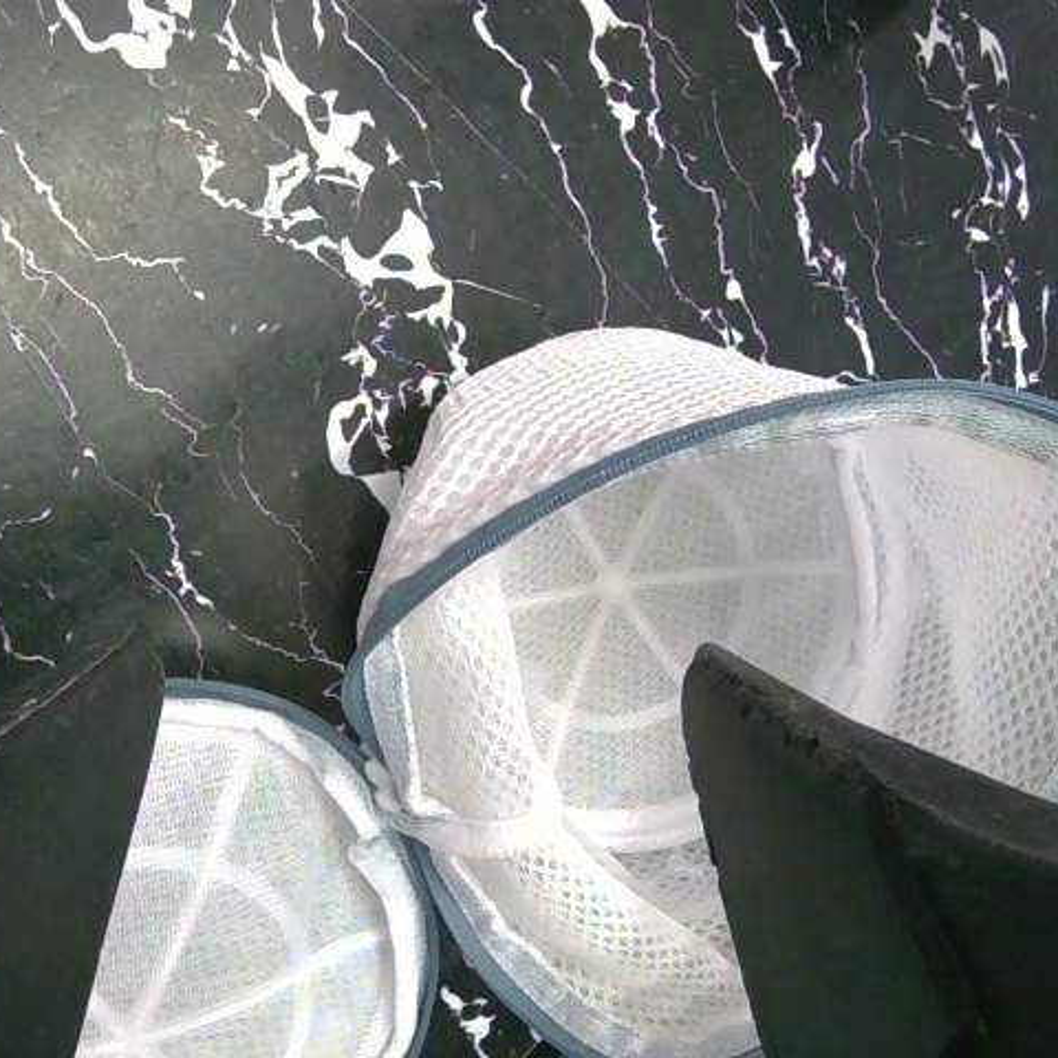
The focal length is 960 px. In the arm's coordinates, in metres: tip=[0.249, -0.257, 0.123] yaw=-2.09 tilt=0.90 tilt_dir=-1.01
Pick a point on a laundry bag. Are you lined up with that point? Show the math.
Laundry bag: pixel (862, 585)
Spot straight below the gripper: (207, 569)
Error right in the image ~ 0.176 m
Error up in the image ~ -0.010 m
Image right, in the arm's axes = (cos(yaw), sin(yaw)) = (cos(-2.09), sin(-2.09)) = (-0.496, -0.868)
Image up, in the arm's axes = (-sin(yaw), cos(yaw)) = (0.868, -0.496)
Move = error right * image right + error up * image up = 0.176 * (-0.496, -0.868) + (-0.010) * (0.868, -0.496) = (-0.096, -0.148) m
New position = tip + move = (0.249, -0.257) + (-0.096, -0.148) = (0.153, -0.405) m
Length of the move = sqrt((-0.096)**2 + (-0.148)**2) = 0.176 m
Lined up (within 0.02 m)? 0.176 >= 0.02, so no
